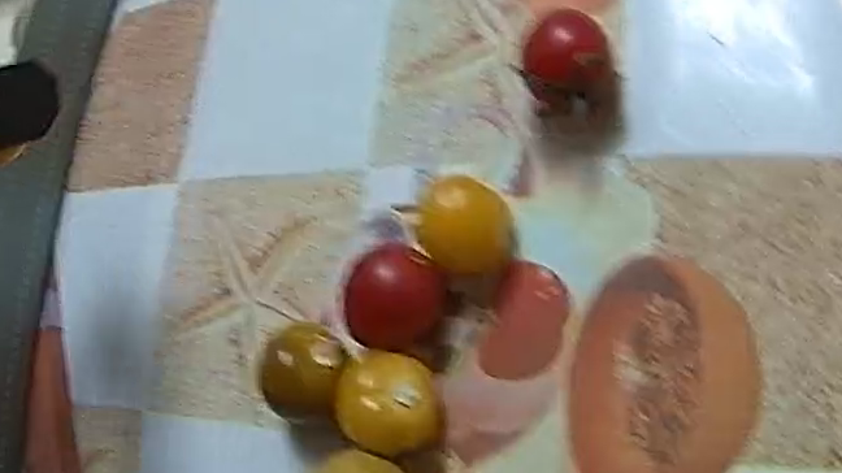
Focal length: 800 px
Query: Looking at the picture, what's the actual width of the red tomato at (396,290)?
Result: 2.2 cm wide.
